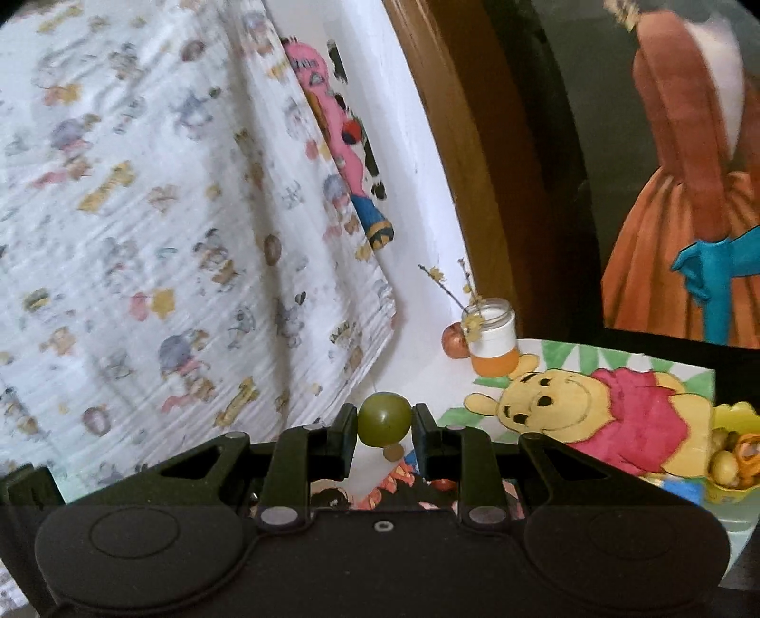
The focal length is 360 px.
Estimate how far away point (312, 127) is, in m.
0.411
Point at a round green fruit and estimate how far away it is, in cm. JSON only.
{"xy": [384, 412], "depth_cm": 14.5}
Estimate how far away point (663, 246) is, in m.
0.499
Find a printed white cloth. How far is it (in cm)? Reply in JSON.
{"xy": [185, 294], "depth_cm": 33.5}
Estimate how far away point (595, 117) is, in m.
0.470
